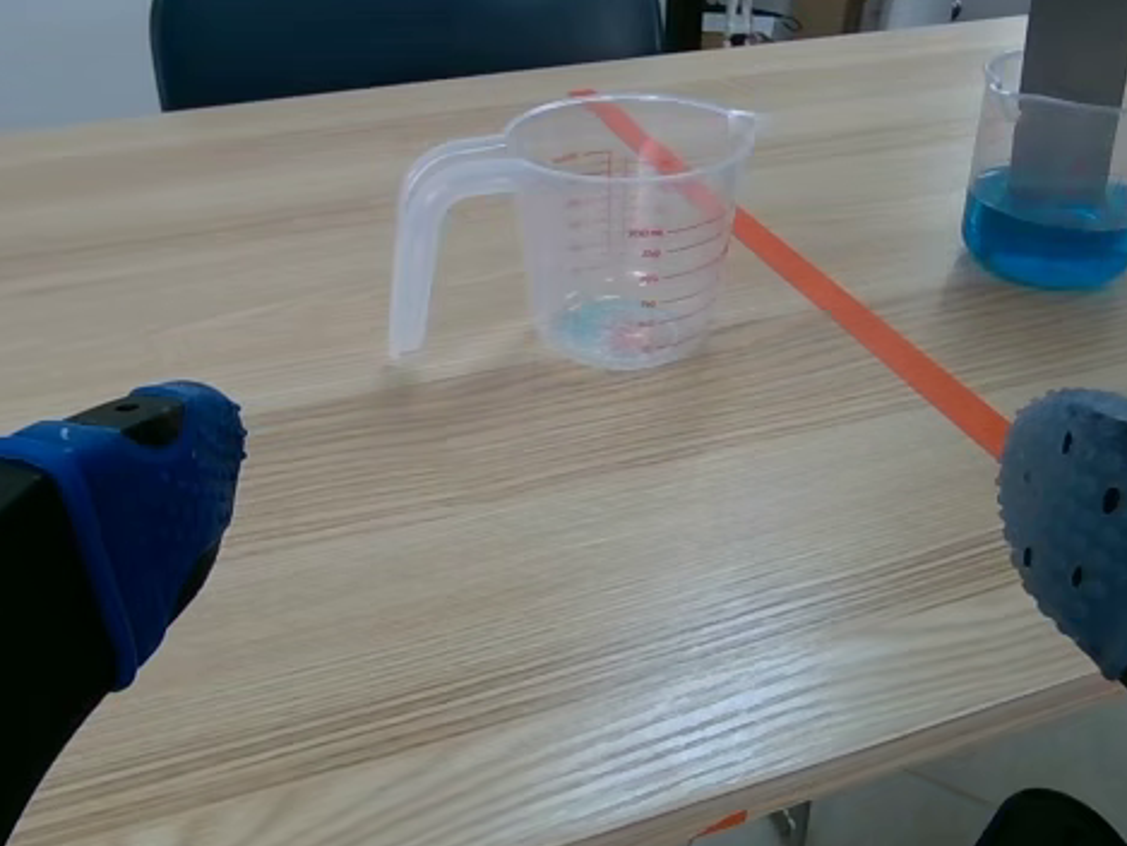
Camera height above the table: 20.2 cm.
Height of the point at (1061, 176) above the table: 5.5 cm.
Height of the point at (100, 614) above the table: 13.7 cm.
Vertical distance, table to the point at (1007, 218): 3.2 cm.
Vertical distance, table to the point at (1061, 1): 12.1 cm.
